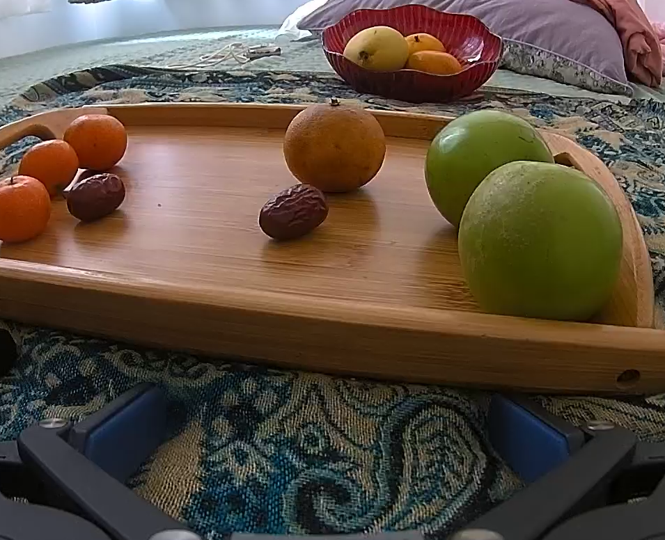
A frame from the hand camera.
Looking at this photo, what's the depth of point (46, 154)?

It's 25.0 centimetres away.

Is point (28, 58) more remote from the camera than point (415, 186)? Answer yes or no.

Yes

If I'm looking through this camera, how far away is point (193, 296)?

The camera is 15.3 centimetres from point (193, 296).

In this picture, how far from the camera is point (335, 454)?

13.3 centimetres, roughly.

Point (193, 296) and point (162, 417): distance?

Just about 3.8 centimetres.

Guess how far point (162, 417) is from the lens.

Roughly 13.2 centimetres.

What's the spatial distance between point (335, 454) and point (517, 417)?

approx 4.9 centimetres

